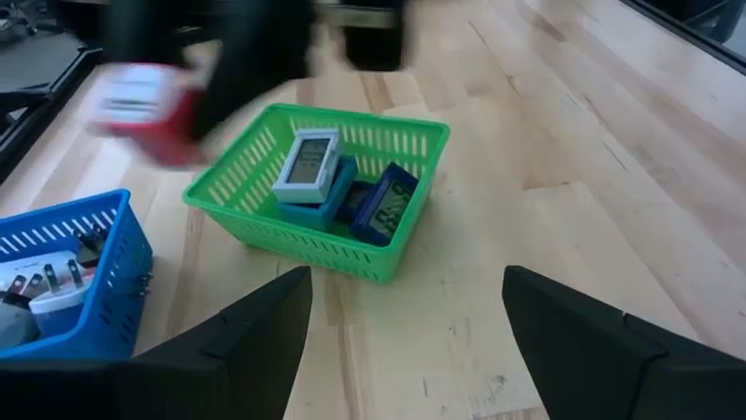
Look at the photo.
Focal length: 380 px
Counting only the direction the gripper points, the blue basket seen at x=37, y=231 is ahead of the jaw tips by 14 centimetres.
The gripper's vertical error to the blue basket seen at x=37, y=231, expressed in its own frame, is 4 centimetres down.
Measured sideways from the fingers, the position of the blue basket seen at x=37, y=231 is 24 centimetres to the left.
